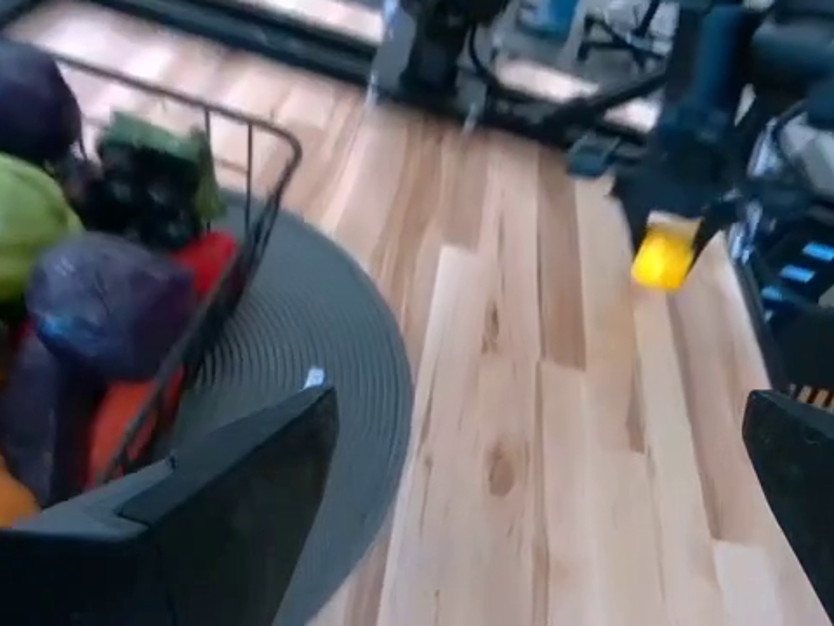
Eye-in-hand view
Question: Is the dark purple cabbage located at (110, 293) positioned less than 80 mm from the arm's fingertips?
Answer: nope

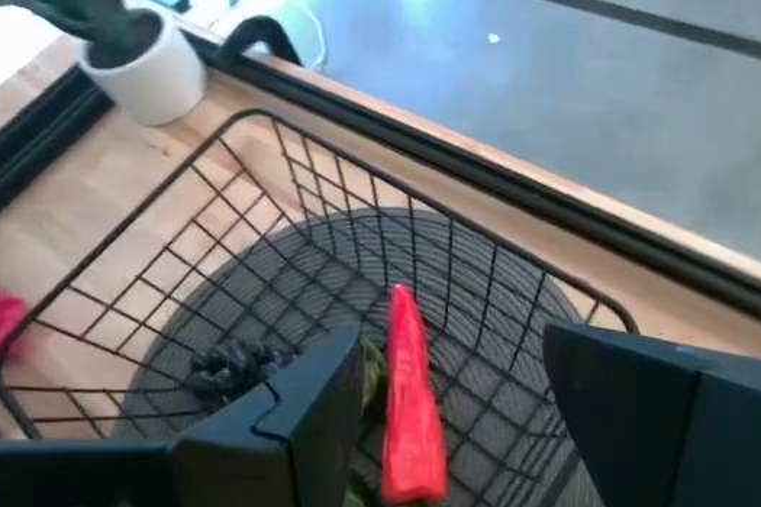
Question: Is the red pepper located at (415, 448) positioned less than 94 mm from the arm's fingertips?
Answer: nope

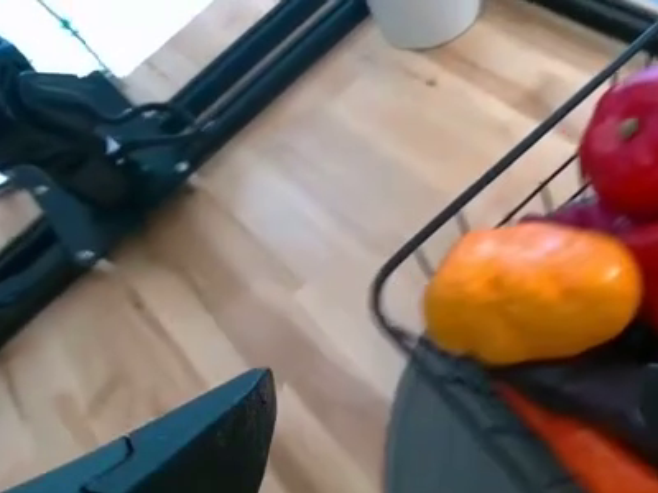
Question: Is the red fruit located at (655, 153) positioned less than 290 mm from the arm's fingertips?
Answer: yep

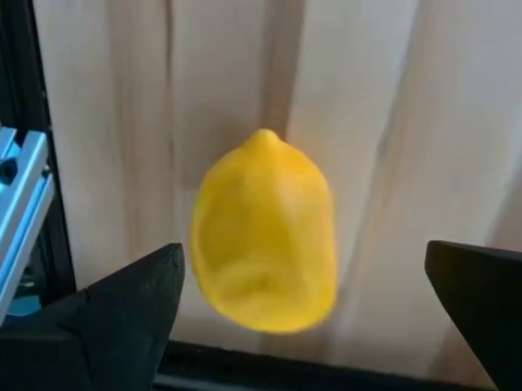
Question: Is the yellow lemon located at (261, 231) positioned less than 30 mm from the arm's fingertips?
Answer: yep

